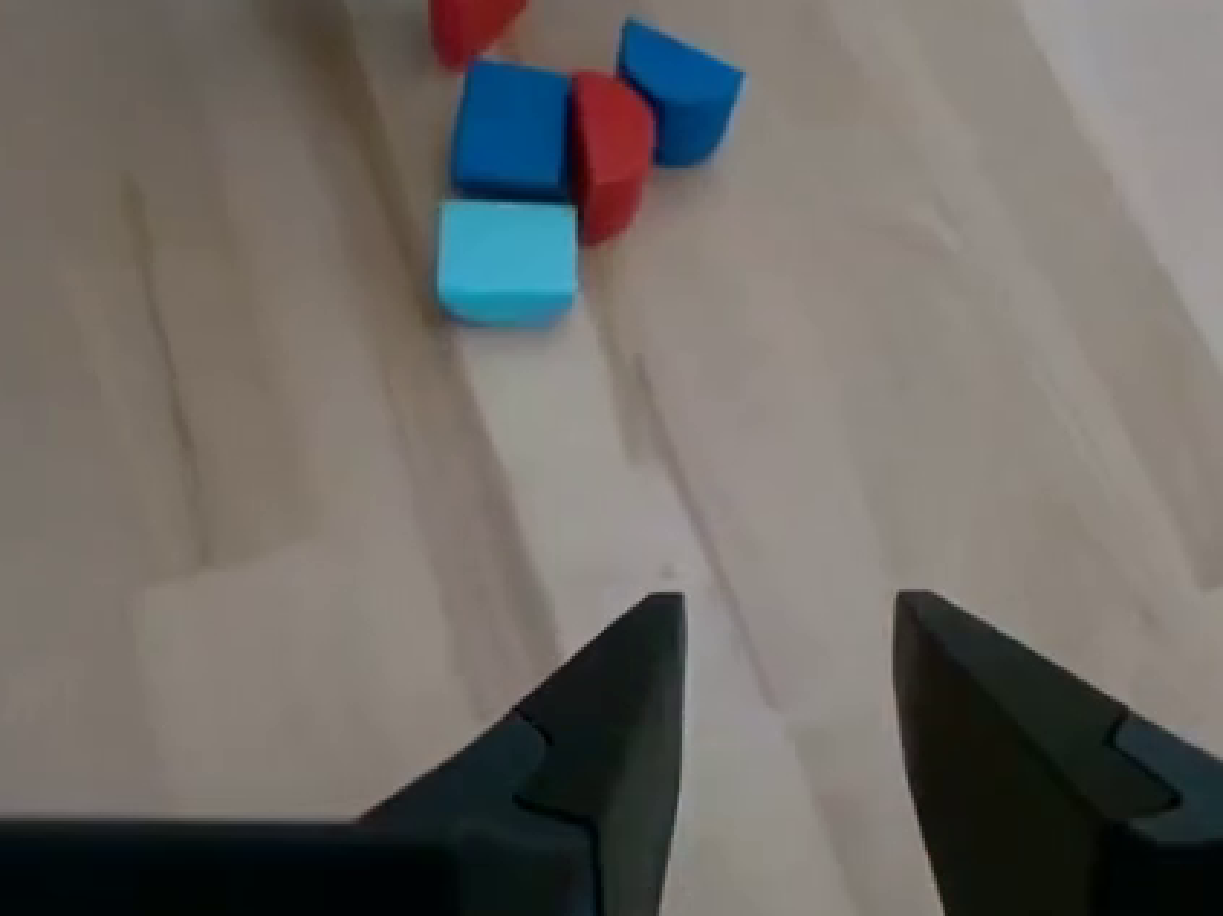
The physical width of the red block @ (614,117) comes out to 21 mm.
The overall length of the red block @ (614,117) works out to 43 mm.
